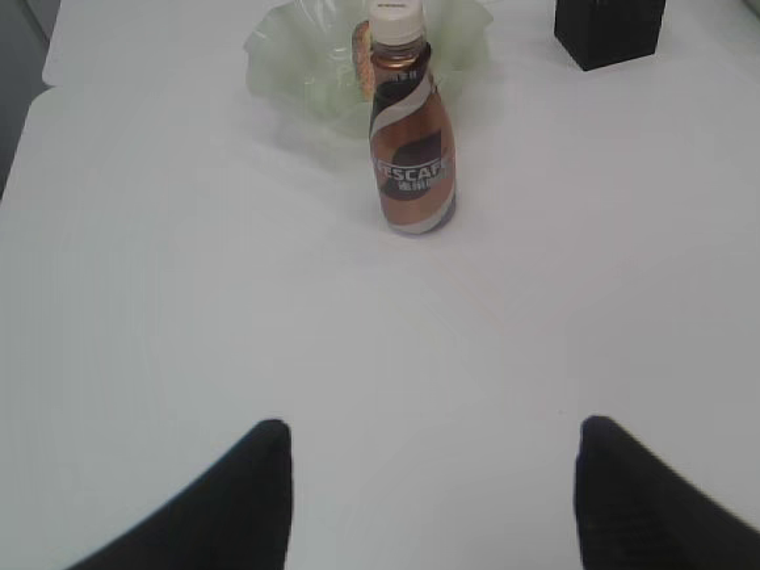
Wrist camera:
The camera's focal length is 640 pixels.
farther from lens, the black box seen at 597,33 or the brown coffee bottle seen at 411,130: black box
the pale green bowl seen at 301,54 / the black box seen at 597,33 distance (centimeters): 27.3
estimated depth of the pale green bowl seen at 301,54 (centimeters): 61.6
